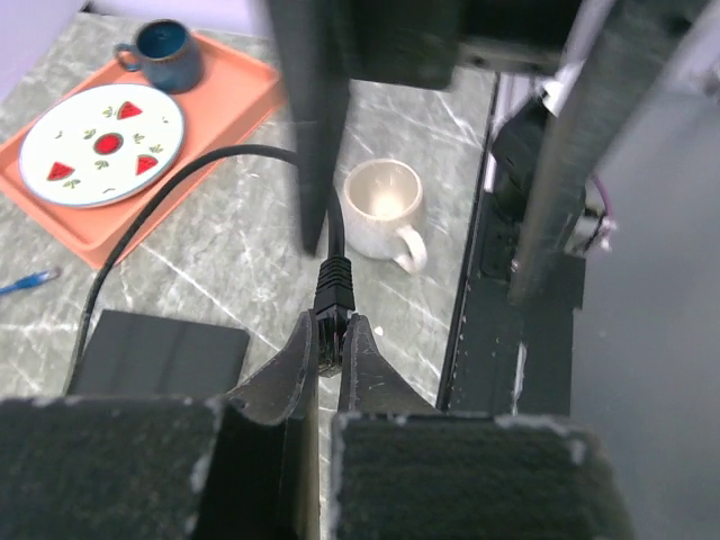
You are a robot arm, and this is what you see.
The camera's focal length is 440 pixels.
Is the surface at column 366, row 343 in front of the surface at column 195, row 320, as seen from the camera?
yes
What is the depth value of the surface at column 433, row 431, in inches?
About 1.3 inches from the camera.
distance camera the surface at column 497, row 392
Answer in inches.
It's 17.2 inches away.
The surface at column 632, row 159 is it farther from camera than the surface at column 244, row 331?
yes
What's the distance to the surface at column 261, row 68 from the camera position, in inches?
24.1 inches from the camera.
